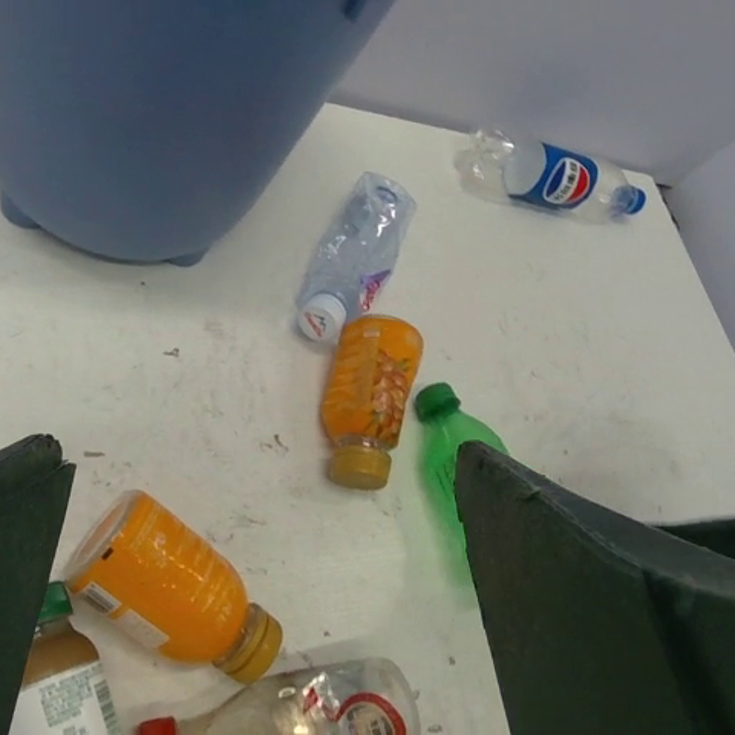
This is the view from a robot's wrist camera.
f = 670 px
Operator: In terms of the image's left and right, which way does the green cap at 434,401 go to reach the blue bin at 150,98?
1: left
2: right
Robot: 1: left
Operator: Imagine the robot picked up the blue bin at 150,98 and placed it at the green cap at 434,401. Would it have moved the object closer to the camera or farther from the camera?
1: closer
2: farther
Robot: 2: farther
Operator: Are the parallel jaws to the left of the orange bottle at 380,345?
1: Yes
2: No
Robot: 1: Yes
